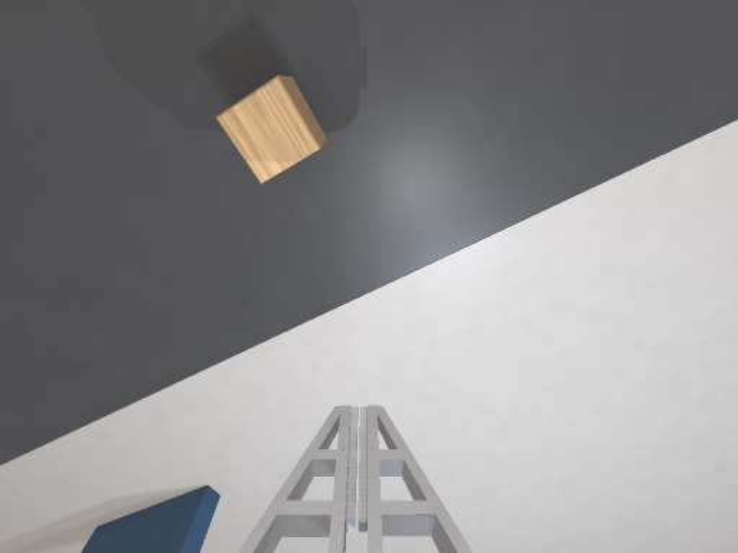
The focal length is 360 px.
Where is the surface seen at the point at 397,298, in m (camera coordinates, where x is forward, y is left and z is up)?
(1.080, -0.083, -0.066)

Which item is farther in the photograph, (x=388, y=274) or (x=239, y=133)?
(x=388, y=274)

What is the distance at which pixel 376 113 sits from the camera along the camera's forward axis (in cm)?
28.1

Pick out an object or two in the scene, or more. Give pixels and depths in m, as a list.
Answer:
- cube (273, 127): 0.240 m

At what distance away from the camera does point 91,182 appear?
30.8cm

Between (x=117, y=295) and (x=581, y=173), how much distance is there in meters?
0.440

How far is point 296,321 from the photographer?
14.67 inches

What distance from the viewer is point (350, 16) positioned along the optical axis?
25.3cm

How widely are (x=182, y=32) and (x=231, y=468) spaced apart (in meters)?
1.576

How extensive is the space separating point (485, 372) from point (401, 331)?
0.327m

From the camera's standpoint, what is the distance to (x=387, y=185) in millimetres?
307

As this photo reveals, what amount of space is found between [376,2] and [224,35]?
0.360 feet

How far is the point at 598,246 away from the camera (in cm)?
99.9

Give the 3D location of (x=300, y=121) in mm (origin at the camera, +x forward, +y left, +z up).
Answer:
(239, 45, 101)

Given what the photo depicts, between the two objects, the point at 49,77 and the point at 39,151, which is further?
the point at 39,151

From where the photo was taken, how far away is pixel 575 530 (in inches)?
64.51

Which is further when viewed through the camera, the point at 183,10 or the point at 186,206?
the point at 186,206

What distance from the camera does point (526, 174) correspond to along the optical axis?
11.91 inches
